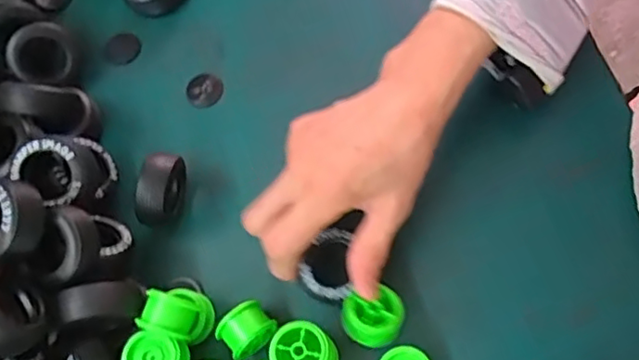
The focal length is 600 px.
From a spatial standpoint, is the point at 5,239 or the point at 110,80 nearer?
the point at 5,239

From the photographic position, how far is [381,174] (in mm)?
351

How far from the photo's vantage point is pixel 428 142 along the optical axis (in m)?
0.36

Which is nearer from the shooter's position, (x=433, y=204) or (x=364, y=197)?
(x=364, y=197)

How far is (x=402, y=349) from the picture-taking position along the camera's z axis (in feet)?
1.19

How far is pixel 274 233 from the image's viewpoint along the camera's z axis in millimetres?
364

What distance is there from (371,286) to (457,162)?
0.12 metres

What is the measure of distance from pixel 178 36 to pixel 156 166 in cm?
13.8

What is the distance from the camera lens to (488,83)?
0.42 m

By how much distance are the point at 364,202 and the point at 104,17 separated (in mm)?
286

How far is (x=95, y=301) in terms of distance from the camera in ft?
1.18

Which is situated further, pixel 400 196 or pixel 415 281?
pixel 415 281

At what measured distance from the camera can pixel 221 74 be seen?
482mm

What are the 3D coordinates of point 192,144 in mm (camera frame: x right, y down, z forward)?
(-93, -26, 461)

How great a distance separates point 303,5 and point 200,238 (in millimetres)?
206

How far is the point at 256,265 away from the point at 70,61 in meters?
0.21

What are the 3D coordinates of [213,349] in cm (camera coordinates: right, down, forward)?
(-6.8, 11.0, 39.5)

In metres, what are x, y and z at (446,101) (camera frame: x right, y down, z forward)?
(0.076, -0.046, 0.357)

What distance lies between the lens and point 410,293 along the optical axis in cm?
40.2

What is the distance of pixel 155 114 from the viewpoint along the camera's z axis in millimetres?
474

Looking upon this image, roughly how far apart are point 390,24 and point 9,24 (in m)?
0.28

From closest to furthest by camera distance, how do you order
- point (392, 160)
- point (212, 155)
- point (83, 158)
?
point (392, 160) → point (83, 158) → point (212, 155)

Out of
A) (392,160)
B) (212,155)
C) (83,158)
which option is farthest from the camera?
(212,155)
